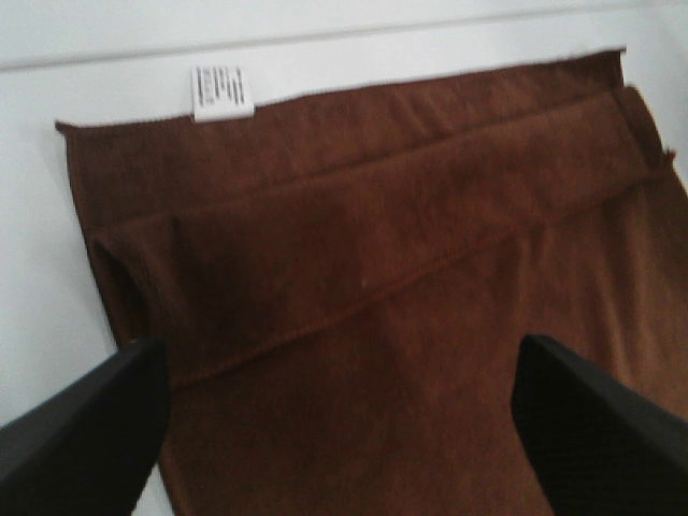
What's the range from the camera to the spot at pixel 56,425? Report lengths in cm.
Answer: about 8.1 cm
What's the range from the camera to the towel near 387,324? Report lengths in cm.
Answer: about 23.1 cm
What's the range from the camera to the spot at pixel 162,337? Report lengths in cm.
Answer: about 19.9 cm
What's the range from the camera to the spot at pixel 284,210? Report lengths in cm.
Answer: about 23.3 cm
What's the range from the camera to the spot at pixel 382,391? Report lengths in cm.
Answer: about 22.0 cm
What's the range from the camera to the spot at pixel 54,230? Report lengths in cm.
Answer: about 20.0 cm
